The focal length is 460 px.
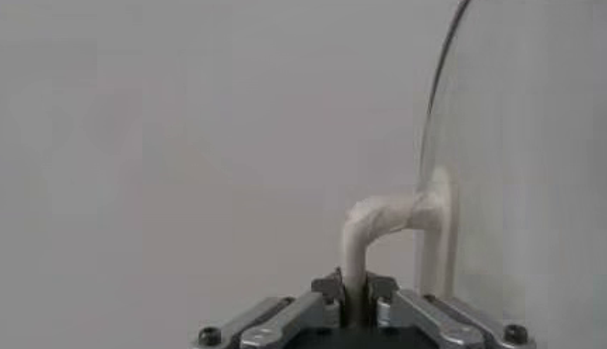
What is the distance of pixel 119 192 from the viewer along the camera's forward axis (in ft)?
1.73

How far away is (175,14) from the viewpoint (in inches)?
19.38

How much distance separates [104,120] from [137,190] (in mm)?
84

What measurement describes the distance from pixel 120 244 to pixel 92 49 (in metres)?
0.22

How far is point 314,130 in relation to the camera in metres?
0.50

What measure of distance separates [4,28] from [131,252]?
0.28 metres

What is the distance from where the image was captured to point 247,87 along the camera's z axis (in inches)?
19.66

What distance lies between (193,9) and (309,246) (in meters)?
0.28

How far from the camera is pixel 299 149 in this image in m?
0.51

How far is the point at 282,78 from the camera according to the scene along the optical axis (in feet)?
1.62

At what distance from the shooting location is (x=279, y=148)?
508mm

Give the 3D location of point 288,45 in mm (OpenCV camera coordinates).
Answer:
(-16, -135, 489)

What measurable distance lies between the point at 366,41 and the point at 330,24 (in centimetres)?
4.2

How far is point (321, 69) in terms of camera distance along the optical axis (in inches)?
19.31

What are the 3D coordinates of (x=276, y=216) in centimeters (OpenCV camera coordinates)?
(-2.9, 4.6, 52.0)

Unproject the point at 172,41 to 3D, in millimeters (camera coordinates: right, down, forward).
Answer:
(-138, -141, 497)

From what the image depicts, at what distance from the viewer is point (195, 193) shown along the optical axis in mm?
523
